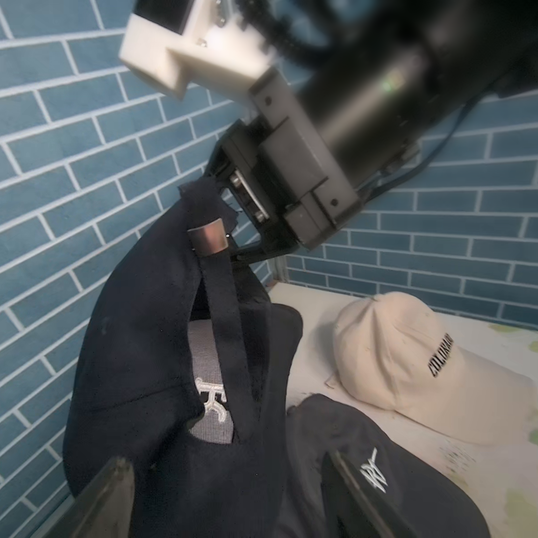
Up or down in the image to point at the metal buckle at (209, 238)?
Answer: Up
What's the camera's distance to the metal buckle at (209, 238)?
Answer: About 0.148 meters
